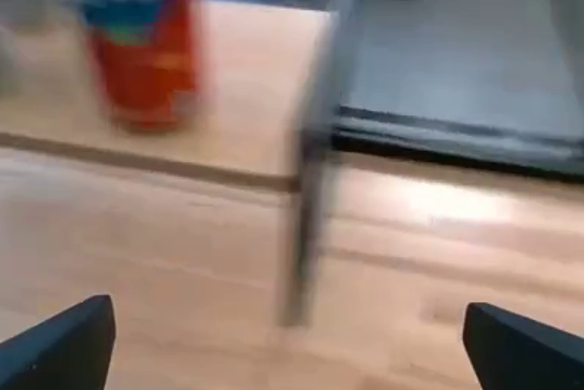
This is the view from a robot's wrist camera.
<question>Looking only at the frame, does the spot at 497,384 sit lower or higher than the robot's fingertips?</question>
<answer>In the frame, the spot at 497,384 appears lower than the robot's fingertips.</answer>
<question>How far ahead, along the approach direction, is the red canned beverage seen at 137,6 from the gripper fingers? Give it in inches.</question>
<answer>5.5 in ahead.</answer>
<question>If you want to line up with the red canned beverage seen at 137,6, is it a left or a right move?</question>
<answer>Confirmed: left.</answer>
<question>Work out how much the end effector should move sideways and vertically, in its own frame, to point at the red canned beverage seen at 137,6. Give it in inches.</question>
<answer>The gripper should go 2.5 in to the left and 3.1 in up.</answer>
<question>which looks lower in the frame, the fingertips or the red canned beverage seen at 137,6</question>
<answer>In the frame, the fingertips appear lower than the red canned beverage seen at 137,6.</answer>
